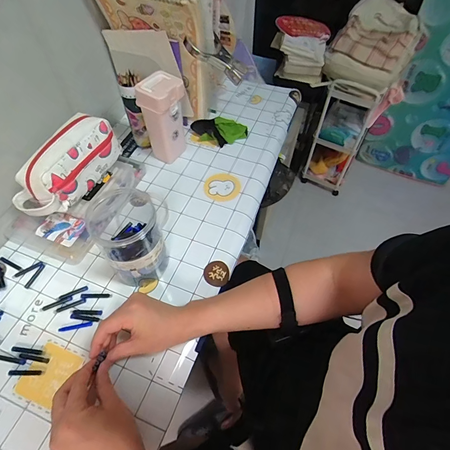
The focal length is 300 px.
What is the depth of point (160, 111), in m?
0.61
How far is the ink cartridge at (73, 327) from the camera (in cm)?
48.5
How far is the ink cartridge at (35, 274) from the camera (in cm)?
53.4
